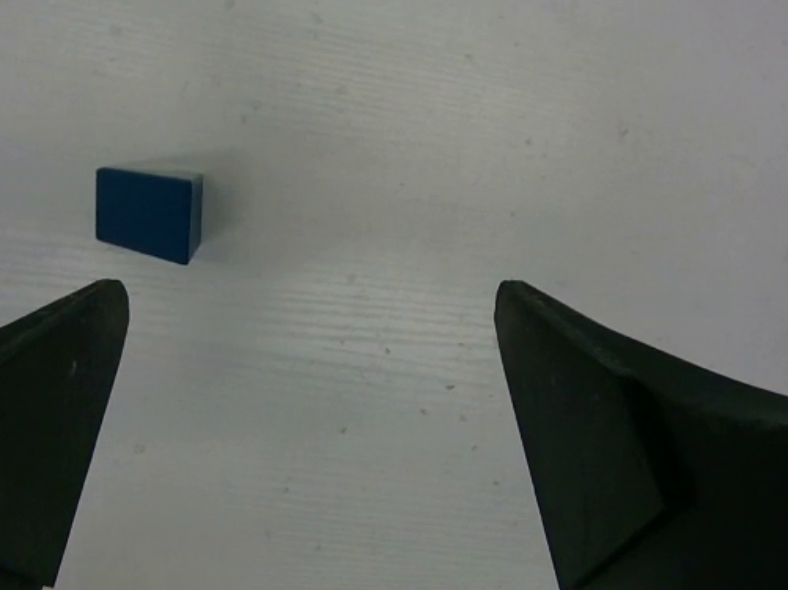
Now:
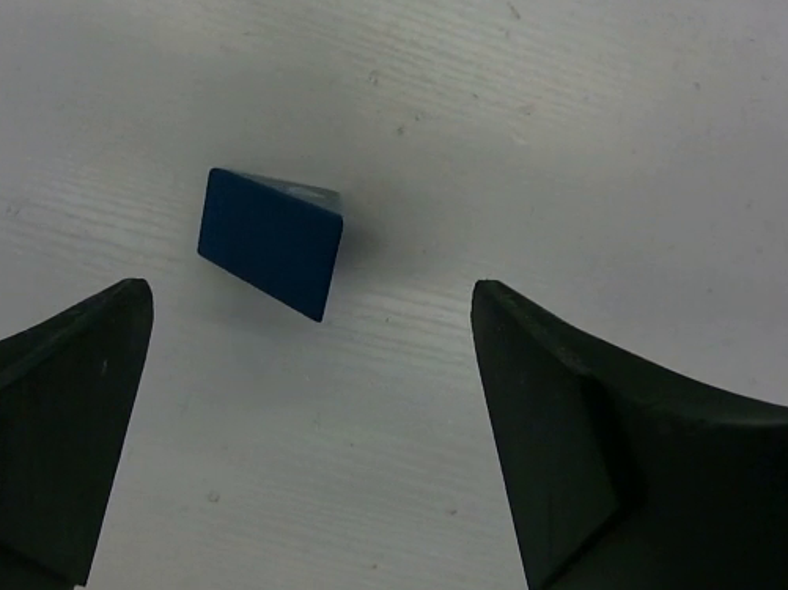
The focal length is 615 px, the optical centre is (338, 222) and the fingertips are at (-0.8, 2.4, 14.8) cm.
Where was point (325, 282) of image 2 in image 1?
[187, 231]
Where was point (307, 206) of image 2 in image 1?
[172, 180]
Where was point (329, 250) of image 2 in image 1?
[190, 209]
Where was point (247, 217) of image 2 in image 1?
[130, 200]
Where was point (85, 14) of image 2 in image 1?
out of view
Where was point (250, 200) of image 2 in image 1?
[131, 186]
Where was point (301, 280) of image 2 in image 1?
[170, 236]
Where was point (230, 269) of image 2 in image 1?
[122, 245]
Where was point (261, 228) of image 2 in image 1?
[141, 206]
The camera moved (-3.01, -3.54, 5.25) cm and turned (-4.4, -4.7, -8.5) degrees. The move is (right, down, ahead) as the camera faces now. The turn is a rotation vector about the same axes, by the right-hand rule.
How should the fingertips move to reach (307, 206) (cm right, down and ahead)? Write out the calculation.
Same point in image 1: (172, 180)
Lens distortion: small
Corrected for the turn = (172, 180) rotated by (4.4, 4.7, 8.5) degrees = (235, 113)
Shift in y = 113 - 206 = -93 px
Pixels from centre = 113 - 222 = -109 px
Depth = (focal length × move down - pixels from centre × move ahead) / shift = (615 × (-3.54) - (-109) × 5.25) / (-93) = (-2177.1 - (-572.25)) / (-93) = -1604.85 / (-93) = 17.3 cm
Right of the camera = (x - centre x) × depth / focal length = (307 - 338) × 17.3 / 615 = -0.9 cm
Down from the camera = (y - centre y) × depth / focal length = (206 - 222) × 17.3 / 615 = -0.5 cm
Offset = (right, down, depth) - fingertips = (-0.9, -0.5, 17.3) - (-0.8, 2.4, 14.8) = (-0.1, -2.9, 2.5) cm
Between the fingers? no
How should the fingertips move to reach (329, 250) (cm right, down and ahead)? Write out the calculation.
Same point in image 1: (190, 209)
Lens distortion: small
Corrected for the turn = (190, 209) rotated by (4.4, 4.7, 8.5) degrees = (249, 144)
Shift in y = 144 - 250 = -106 px
Pixels from centre = 144 - 222 = -78 px
Depth = (focal length × move down - pixels from centre × move ahead) / shift = (615 × (-3.54) - (-78) × 5.25) / (-106) = (-2177.1 - (-409.5)) / (-106) = -1767.6 / (-106) = 16.7 cm
Right of the camera = (x - centre x) × depth / focal length = (329 - 338) × 16.7 / 615 = -0.2 cm
Down from the camera = (y - centre y) × depth / focal length = (250 - 222) × 16.7 / 615 = 0.8 cm
Offset = (right, down, depth) - fingertips = (-0.2, 0.8, 16.7) - (-0.8, 2.4, 14.8) = (0.6, -1.6, 1.9) cm
Between the fingers? no
